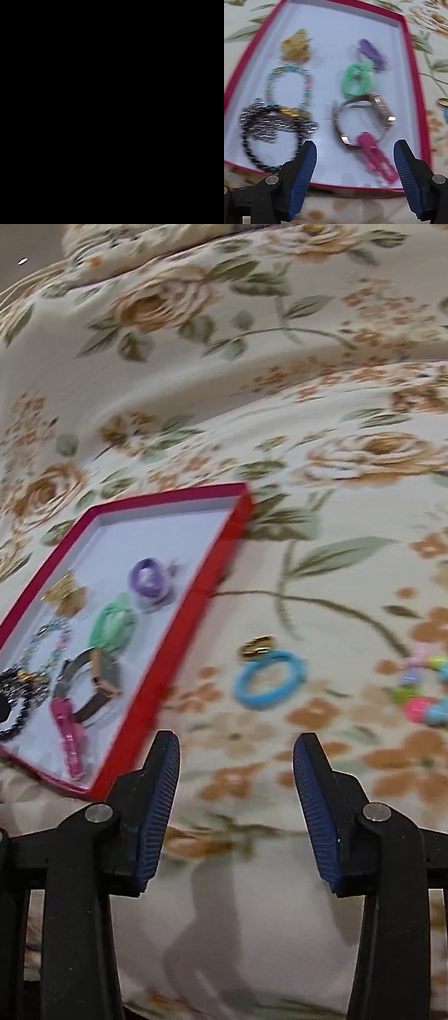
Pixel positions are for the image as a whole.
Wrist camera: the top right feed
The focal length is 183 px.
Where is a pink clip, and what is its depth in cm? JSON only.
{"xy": [376, 156], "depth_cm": 16.9}
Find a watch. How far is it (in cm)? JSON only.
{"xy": [361, 120], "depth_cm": 20.2}
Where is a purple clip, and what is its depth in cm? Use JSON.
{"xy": [372, 49], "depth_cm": 25.0}
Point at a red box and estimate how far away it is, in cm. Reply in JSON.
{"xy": [415, 72], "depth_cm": 23.7}
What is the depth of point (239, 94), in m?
0.171
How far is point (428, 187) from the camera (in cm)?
7.0
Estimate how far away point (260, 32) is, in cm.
20.1
